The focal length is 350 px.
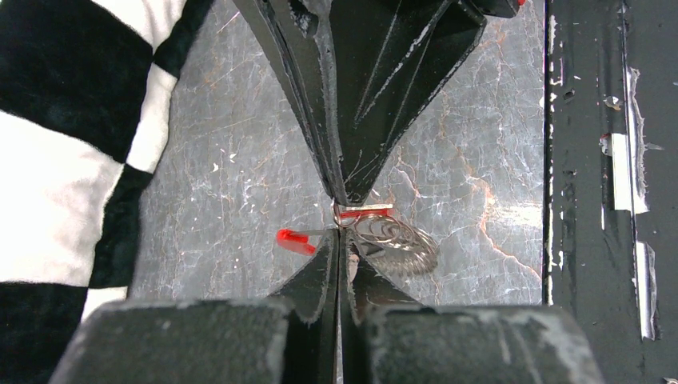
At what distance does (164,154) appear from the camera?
443 mm

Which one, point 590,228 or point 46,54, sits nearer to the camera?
point 590,228

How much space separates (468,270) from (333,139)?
238 mm

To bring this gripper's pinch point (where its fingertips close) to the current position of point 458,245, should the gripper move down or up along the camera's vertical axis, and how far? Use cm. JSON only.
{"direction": "down", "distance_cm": 2.8}

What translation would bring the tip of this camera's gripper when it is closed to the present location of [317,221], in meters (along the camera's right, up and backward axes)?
(-0.026, -0.010, -0.207)

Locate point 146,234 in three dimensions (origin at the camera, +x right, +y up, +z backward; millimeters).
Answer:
(-237, -49, -412)

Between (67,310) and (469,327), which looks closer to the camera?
(469,327)

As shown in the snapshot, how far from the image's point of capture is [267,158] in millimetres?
396

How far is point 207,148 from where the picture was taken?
42.5 centimetres

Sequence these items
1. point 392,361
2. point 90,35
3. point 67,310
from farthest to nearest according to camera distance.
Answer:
point 90,35 > point 67,310 > point 392,361

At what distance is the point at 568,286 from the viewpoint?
27.6 cm

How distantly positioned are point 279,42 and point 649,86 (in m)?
0.358

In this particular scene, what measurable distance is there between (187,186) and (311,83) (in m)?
0.369

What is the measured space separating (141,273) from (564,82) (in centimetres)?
49.3

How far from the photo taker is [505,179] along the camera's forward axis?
0.315 m

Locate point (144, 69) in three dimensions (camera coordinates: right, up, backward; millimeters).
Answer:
(-244, 151, -417)

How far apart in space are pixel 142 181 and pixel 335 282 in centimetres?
41.2

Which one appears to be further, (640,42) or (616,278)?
(640,42)

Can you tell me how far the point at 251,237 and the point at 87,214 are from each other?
0.169 m

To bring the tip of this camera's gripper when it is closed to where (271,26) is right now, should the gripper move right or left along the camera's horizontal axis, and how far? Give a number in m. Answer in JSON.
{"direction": "left", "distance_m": 0.017}

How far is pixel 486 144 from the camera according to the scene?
13.00 inches

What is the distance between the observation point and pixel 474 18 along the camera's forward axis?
106mm

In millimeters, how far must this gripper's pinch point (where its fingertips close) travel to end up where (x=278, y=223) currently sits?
229

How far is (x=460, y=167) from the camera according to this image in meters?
0.330

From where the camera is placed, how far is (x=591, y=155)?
0.987 ft

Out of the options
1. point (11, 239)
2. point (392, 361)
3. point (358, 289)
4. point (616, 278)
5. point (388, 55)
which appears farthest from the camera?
point (11, 239)

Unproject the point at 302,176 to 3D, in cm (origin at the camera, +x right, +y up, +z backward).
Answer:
(-4.5, 1.8, -37.6)
